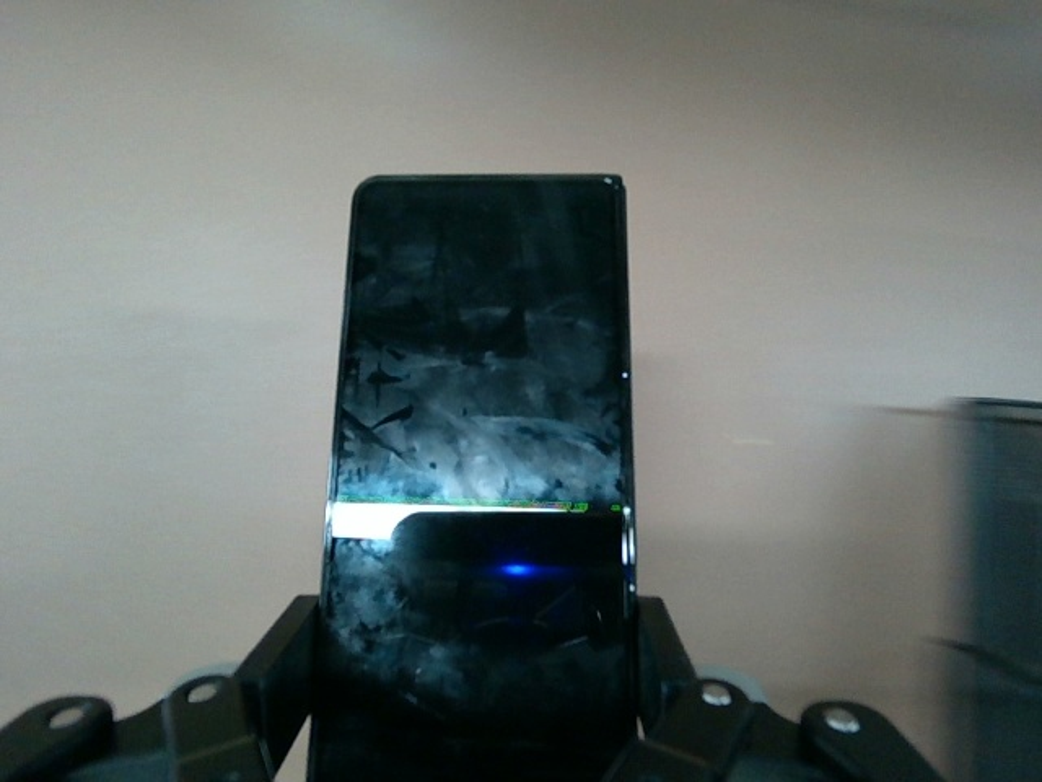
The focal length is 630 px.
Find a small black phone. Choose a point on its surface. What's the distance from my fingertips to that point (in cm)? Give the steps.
Where the fingertips would meet: pixel (483, 623), depth ≈ 16.4 cm
Small black phone: pixel (479, 623), depth ≈ 14.0 cm
Forward = object depth − fingertip depth = 14.0 − 16.4 = -2.4 cm
Right of the fingertips ≈ 0.1 cm
Down from the fingertips ≈ -0.9 cm
Total distance = √(forward² + right² + down²) = √((-2.4)² + 0.1² + (-0.9)²) = 2.6 cm
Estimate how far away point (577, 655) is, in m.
0.138
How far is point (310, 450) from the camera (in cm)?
30.9
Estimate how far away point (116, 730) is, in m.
0.108
